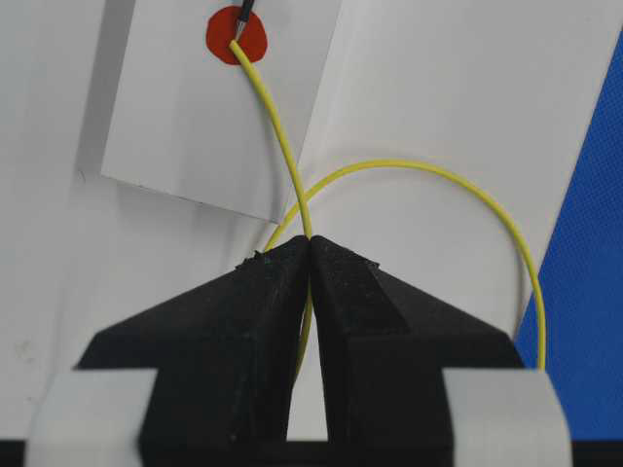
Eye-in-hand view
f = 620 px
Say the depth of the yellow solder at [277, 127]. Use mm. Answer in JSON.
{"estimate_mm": 171}
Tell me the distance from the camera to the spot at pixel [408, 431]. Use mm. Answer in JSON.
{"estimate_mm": 64}
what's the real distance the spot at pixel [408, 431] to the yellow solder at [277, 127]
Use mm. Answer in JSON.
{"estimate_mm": 120}
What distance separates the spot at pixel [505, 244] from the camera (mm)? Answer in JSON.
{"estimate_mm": 211}
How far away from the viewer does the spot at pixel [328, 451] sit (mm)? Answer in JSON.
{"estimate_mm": 71}
